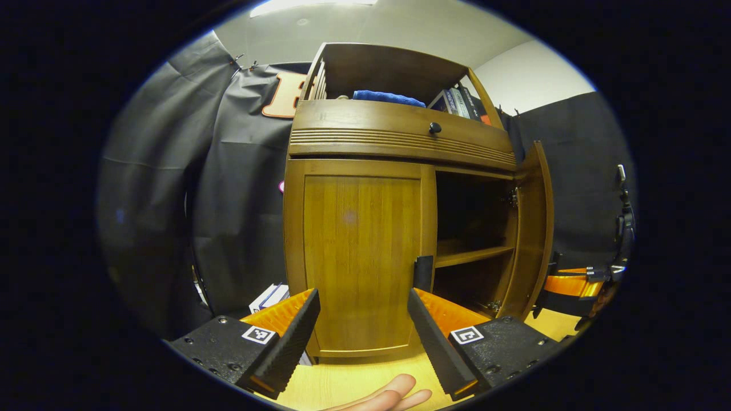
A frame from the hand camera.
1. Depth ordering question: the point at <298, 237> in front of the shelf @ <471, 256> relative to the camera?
Yes.
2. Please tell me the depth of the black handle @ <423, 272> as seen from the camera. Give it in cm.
27.8 centimeters.
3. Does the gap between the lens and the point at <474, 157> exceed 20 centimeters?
Yes.
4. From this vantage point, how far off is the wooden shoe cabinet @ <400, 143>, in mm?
308 millimeters.
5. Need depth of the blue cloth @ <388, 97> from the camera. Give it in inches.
13.3 inches.
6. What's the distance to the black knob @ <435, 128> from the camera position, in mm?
306 millimeters.
